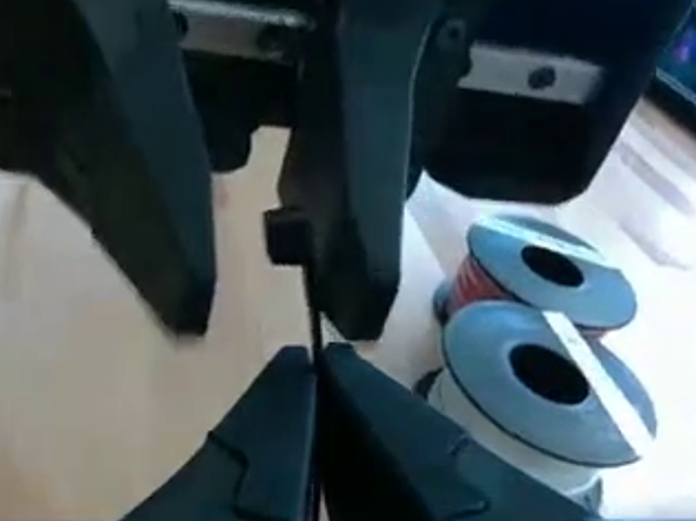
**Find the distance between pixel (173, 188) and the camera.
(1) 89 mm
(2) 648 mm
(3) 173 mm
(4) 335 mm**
(1)

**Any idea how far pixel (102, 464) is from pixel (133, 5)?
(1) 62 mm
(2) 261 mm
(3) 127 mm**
(3)

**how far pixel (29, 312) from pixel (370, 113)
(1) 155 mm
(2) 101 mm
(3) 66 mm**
(1)

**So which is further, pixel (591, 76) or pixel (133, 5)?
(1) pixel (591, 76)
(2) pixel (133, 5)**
(1)

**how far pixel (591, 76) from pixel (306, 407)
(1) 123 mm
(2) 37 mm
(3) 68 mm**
(1)

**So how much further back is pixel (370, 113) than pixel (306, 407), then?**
21 mm

